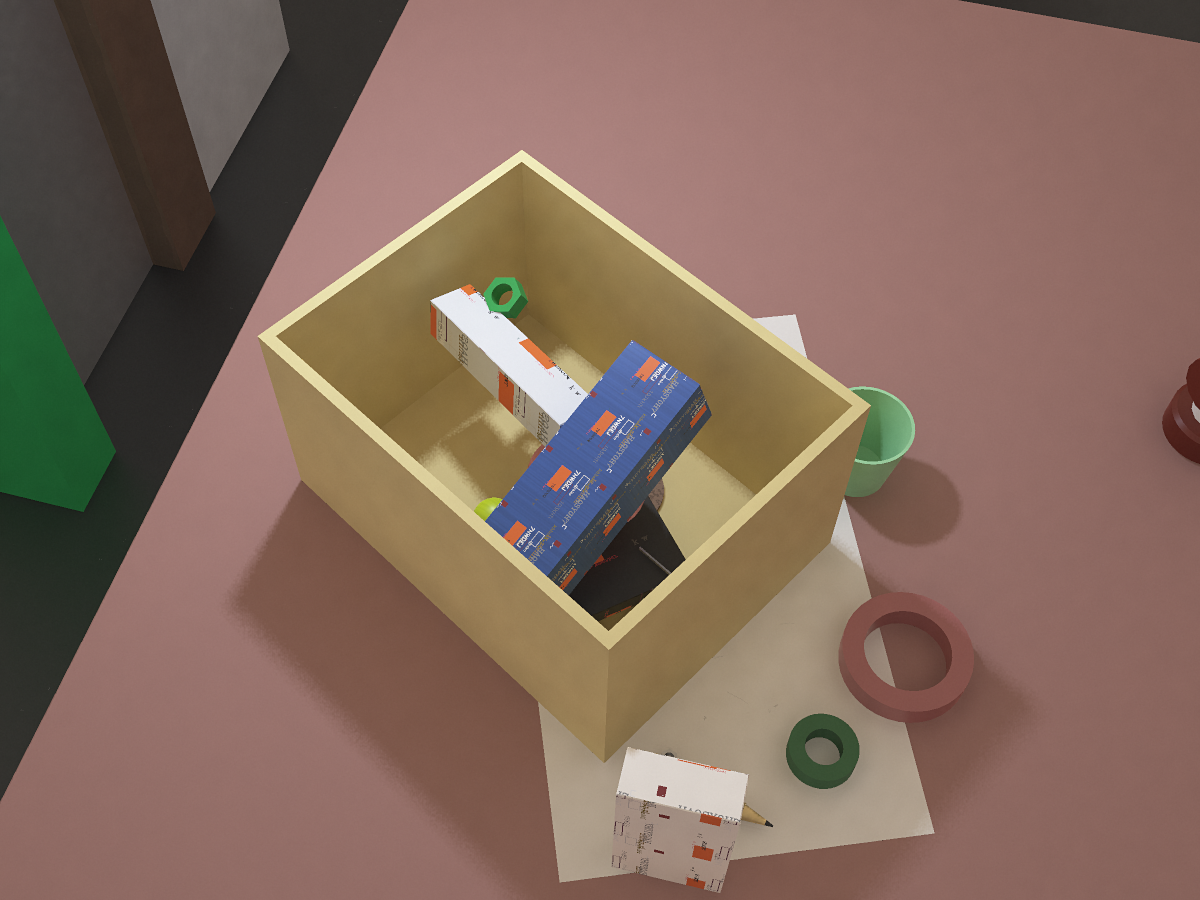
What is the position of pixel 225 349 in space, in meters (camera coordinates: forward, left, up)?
(2.603, 0.685, 0.184)

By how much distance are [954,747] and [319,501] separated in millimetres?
613

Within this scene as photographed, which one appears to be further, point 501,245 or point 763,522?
point 501,245

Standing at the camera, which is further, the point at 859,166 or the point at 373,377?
the point at 859,166

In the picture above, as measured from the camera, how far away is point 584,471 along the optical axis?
112.7cm

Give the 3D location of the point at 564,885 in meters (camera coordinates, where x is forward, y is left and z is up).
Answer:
(1.140, 0.028, -0.349)

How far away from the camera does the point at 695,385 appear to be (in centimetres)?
113.2

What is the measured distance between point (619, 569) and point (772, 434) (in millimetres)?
179

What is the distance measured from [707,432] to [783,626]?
19.6cm

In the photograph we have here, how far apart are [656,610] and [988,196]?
75.8 centimetres

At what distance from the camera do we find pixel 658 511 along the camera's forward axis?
4.362 ft

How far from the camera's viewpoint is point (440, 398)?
1.40 meters

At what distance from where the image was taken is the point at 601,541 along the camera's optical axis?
1152mm

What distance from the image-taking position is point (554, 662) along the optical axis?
1.12m

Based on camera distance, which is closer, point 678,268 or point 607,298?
point 678,268

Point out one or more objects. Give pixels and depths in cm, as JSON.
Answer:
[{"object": "nut", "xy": [499, 289], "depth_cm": 127.0}]

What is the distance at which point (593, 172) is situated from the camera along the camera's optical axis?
1.57 meters

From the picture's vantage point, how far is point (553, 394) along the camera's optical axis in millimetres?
1188
